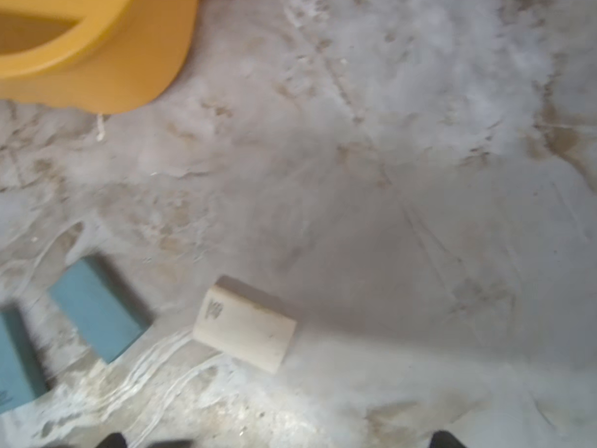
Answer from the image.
Q: how long the white block eraser at [246, 330] is? A rough figure will do. Write numbers in words.
A: Four centimetres.
Q: Check whether the width of the white block eraser at [246, 330] is under 1 centimetre. (Y/N)
A: N.
Q: Please tell me the depth of the white block eraser at [246, 330] as seen from the camera. A rough figure will do. Write numbers in words.
A: Fifteen centimetres.
